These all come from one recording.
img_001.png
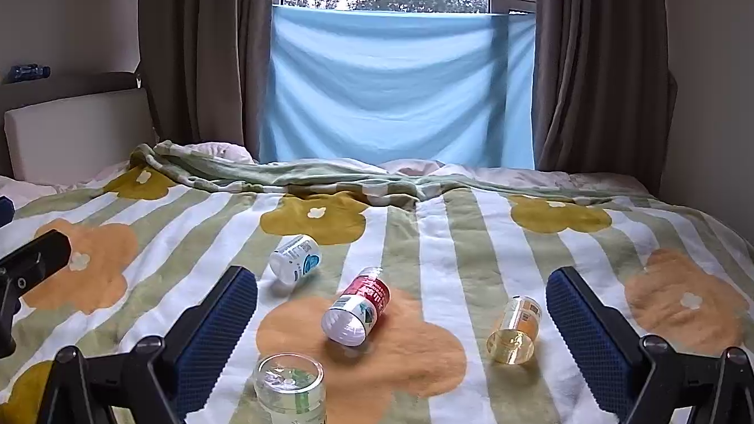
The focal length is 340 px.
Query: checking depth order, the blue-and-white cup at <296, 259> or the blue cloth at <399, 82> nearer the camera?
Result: blue-and-white cup
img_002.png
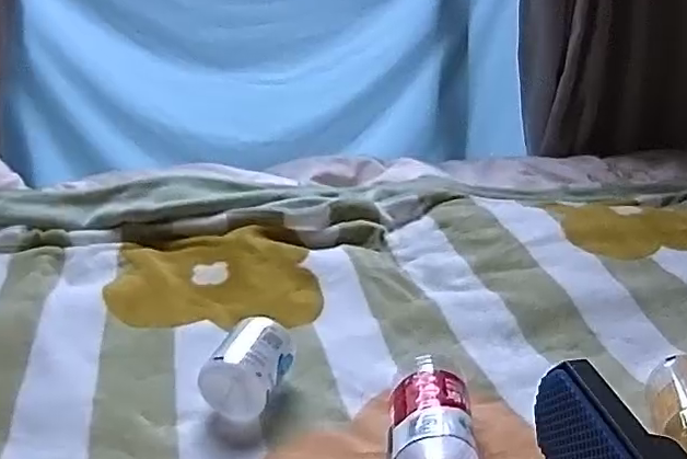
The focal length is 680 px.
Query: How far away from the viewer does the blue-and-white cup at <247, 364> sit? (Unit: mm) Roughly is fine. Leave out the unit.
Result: 548
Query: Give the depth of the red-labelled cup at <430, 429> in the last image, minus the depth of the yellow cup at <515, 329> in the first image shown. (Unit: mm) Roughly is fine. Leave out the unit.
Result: 105
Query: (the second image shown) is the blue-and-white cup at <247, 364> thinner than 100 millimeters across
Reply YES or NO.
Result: YES
